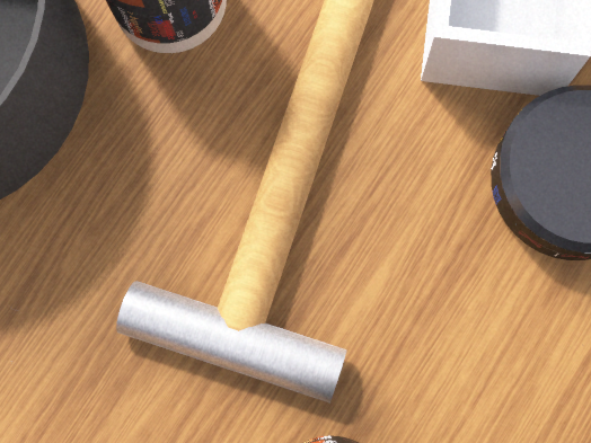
**Checking: how far is the can located at <581, 173> from the hammer located at <278, 207> (centimeters)? Roughly is fine. Answer in JSON.**
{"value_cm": 15}

**Along the viewing direction, how far away is the point at <543, 78> (centimeters)? Roughly is fine. Answer in JSON.**
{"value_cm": 50}

**Estimate the camera's range to the can located at <581, 173>. In centimeters, please. Roughly is fine. Answer in JSON.**
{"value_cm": 48}

**From where this photo was taken, how far away is the hammer located at <278, 207> (centimeters)? Roughly is fine. Answer in JSON.**
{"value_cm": 49}

